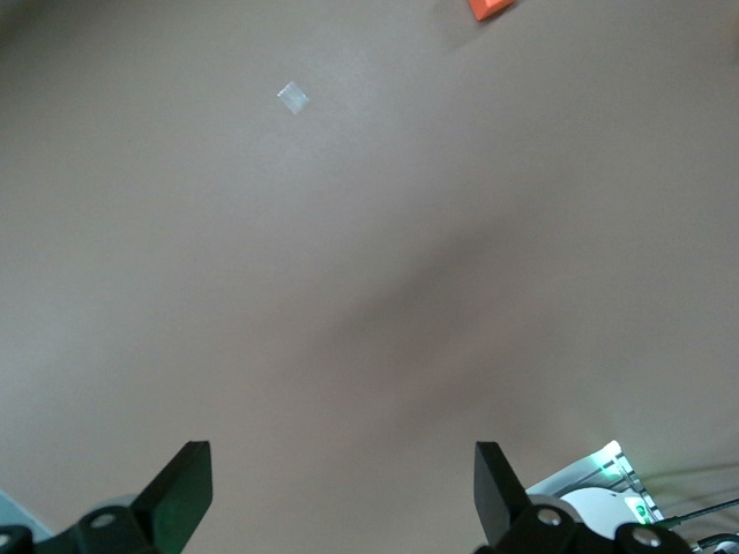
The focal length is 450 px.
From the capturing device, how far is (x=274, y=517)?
670 millimetres

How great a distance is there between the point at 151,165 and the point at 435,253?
1.179 ft

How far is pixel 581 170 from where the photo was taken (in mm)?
545

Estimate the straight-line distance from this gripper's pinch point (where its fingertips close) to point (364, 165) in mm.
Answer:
423

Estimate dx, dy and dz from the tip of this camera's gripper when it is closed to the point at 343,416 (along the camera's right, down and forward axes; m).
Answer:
(-0.031, 0.126, 0.463)

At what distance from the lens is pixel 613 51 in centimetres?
50.9

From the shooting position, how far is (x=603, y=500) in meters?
0.644

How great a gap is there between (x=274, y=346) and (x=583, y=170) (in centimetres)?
45.2

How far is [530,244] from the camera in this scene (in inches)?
22.37

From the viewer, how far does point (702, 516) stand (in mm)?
690

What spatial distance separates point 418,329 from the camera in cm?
59.5

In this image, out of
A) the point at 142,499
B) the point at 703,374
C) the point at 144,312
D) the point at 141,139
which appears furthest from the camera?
the point at 703,374

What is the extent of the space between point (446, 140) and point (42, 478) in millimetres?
732

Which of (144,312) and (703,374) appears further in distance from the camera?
(703,374)

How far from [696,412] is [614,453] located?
0.129 metres

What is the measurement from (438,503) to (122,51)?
28.52 inches

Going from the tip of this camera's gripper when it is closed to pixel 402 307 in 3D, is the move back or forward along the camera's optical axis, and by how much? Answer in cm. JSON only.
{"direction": "forward", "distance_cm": 42.2}

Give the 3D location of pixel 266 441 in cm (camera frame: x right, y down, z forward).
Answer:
(-15.2, 22.7, 63.5)

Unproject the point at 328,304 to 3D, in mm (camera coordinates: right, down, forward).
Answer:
(-58, 29, 582)

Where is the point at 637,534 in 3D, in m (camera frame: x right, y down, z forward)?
(0.057, 0.055, 0.096)

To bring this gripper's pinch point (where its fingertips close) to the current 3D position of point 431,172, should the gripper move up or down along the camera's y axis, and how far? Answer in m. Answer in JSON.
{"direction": "up", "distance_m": 0.194}

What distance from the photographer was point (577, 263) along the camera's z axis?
1.893 feet

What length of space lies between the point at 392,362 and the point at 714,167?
47.3cm

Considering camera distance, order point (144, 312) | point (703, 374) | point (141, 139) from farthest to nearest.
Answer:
point (703, 374), point (144, 312), point (141, 139)

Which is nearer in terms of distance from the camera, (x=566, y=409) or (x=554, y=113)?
(x=554, y=113)

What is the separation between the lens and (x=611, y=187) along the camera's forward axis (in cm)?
55.2
